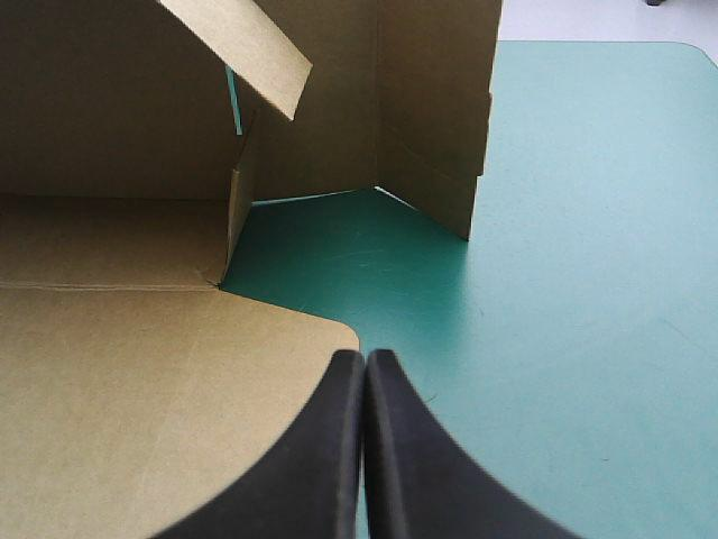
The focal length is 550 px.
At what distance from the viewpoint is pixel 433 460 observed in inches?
3.05

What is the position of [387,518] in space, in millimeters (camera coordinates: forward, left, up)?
(65, -3, -32)

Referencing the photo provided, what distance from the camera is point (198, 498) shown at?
0.867 ft

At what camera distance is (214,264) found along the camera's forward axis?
0.389 metres

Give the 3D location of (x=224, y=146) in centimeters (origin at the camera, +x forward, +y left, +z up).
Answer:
(41.1, 9.8, 7.2)

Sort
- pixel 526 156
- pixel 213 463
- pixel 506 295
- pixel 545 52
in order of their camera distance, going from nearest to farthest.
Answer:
1. pixel 213 463
2. pixel 506 295
3. pixel 526 156
4. pixel 545 52

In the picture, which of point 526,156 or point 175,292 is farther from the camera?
point 526,156

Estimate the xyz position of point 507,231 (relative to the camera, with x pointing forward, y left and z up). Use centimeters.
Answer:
(41.3, -11.2, 0.9)

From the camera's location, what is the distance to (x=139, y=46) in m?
0.361

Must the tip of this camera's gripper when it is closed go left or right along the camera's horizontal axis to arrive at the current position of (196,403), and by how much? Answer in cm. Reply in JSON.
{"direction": "left", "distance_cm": 8.9}

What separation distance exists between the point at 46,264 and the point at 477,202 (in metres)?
0.321

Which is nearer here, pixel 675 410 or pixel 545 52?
pixel 675 410

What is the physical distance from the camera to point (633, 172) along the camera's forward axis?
1.536ft

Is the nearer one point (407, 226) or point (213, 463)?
point (213, 463)

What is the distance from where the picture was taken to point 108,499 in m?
0.265

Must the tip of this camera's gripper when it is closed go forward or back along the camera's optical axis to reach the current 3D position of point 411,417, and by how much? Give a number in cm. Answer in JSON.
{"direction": "back", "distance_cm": 3.3}

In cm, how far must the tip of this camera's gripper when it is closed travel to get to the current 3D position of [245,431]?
18.9

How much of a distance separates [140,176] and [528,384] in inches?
12.42

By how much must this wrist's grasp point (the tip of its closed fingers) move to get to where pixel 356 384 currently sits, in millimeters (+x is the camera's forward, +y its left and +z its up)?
(-22, 2, 7)

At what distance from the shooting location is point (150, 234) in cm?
41.4

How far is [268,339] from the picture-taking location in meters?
0.337

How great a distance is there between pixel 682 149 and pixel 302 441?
517 mm

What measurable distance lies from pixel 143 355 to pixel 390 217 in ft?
0.663

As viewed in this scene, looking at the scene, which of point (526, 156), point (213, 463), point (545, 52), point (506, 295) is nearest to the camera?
point (213, 463)

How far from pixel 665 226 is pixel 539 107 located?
200 mm

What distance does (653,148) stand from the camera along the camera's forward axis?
19.49 inches

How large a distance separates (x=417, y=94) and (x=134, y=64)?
0.619 ft
